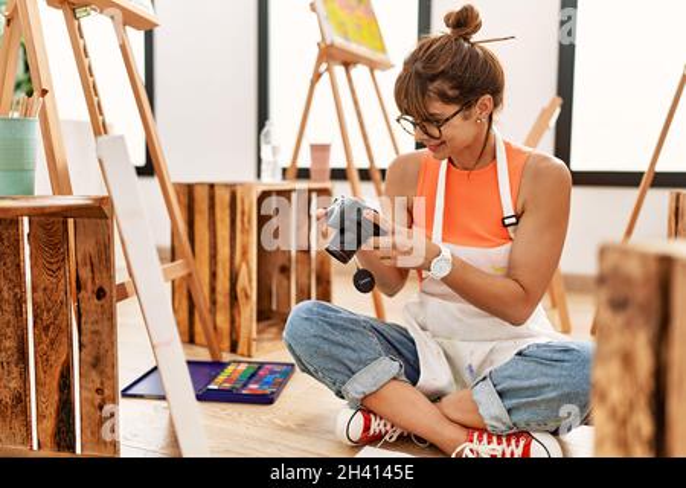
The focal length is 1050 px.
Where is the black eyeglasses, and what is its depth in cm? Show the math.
Location: (429, 125)
Opposite edges: (403, 128), (470, 105)
Apparent span = √((470 - 403)² + (128 - 105)²) = 71 px
True span ≈ 15.8 cm
Distance from the camera = focal length × true span / apparent span = 1050 × 15.8 / 71 = 233.7 cm
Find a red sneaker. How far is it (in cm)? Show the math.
Location: (508, 446)
Opposite edges: (456, 449), (558, 446)
Apparent span = √((558 - 456)² + (449 - 446)²) = 102 px
True span ≈ 22.8 cm
Distance from the camera = focal length × true span / apparent span = 1050 × 22.8 / 102 = 234.7 cm
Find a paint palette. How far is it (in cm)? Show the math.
Location: (223, 382)
Opposite edges: (122, 391), (290, 377)
Apparent span = √((290 - 122)² + (391 - 377)²) = 169 px
True span ≈ 45.9 cm
Distance from the camera = focal length × true span / apparent span = 1050 × 45.9 / 169 = 285.2 cm
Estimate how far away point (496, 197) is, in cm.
243.4
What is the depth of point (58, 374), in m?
2.199
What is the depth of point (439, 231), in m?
2.486
